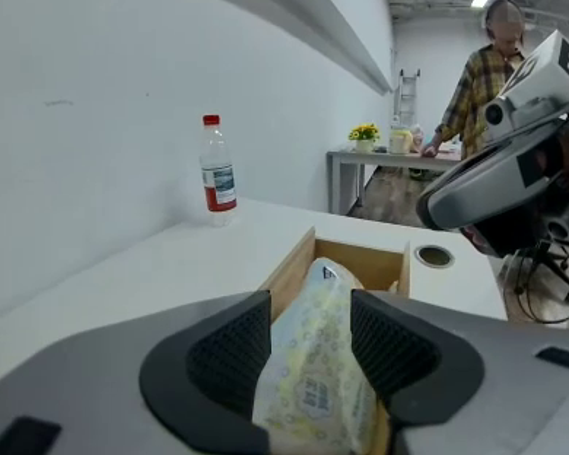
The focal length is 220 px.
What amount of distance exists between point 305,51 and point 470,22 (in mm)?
4692

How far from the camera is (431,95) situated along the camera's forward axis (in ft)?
10.599

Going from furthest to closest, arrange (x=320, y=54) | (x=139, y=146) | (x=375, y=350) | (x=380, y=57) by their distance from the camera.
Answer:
(x=380, y=57) → (x=320, y=54) → (x=139, y=146) → (x=375, y=350)

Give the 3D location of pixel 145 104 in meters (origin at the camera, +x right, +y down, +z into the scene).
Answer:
(-0.288, -0.233, 0.369)

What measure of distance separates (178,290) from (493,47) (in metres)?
1.453

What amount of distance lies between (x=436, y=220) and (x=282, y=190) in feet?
2.673

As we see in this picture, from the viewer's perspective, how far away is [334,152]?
1.249 meters

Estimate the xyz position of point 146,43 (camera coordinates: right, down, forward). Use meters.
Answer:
(-0.292, -0.350, 0.317)

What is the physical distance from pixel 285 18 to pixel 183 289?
964mm

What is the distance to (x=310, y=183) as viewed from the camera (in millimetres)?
1132

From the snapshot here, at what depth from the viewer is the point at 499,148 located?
10.9 cm

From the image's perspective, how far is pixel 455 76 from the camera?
9.269 feet

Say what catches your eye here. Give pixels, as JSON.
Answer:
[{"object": "person", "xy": [492, 92]}, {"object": "pack", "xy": [315, 378]}]

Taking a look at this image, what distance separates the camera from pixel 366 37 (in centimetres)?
114.7

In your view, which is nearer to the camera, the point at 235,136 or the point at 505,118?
the point at 505,118

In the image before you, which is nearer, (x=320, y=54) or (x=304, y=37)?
(x=304, y=37)

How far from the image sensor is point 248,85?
1.956 ft

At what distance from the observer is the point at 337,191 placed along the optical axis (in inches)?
54.80
